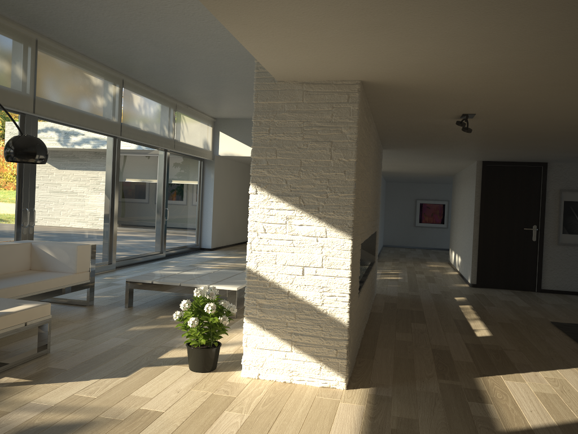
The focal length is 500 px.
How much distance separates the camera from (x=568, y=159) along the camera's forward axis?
22.9 feet

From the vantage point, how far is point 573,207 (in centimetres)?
741

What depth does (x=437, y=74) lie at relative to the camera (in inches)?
115

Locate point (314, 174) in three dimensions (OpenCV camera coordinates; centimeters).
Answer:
(16, -23, 320)

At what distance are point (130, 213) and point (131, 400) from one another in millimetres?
5970

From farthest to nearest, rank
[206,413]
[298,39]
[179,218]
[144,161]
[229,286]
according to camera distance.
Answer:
1. [179,218]
2. [144,161]
3. [229,286]
4. [206,413]
5. [298,39]

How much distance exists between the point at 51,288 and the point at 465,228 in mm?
6665

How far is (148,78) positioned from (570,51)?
672cm

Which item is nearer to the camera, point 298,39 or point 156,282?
point 298,39

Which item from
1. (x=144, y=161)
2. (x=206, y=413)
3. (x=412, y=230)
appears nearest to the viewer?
(x=206, y=413)

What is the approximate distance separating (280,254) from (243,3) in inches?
66.0

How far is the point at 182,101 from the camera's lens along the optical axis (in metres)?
9.69

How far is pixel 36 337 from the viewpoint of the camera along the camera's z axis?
13.2 feet

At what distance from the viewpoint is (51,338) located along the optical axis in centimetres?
401

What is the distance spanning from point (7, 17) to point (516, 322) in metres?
6.42

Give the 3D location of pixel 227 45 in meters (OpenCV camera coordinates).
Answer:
(-0.74, -2.01, 6.09)

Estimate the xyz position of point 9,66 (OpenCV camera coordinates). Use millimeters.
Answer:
(-3099, -1596, 5547)

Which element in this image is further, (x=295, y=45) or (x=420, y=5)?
(x=295, y=45)

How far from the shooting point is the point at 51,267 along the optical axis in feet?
16.5

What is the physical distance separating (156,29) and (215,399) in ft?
14.0

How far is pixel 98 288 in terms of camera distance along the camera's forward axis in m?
6.25

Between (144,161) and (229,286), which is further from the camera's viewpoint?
(144,161)

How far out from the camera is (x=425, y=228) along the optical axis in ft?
48.8
